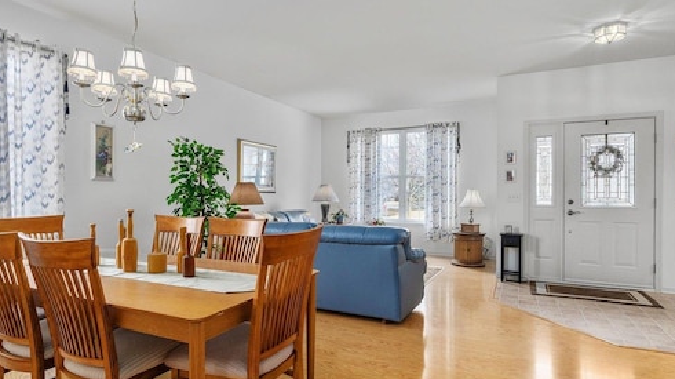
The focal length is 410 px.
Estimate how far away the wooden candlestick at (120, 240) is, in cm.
227.9
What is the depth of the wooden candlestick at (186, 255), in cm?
212.5
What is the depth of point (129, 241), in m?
2.230
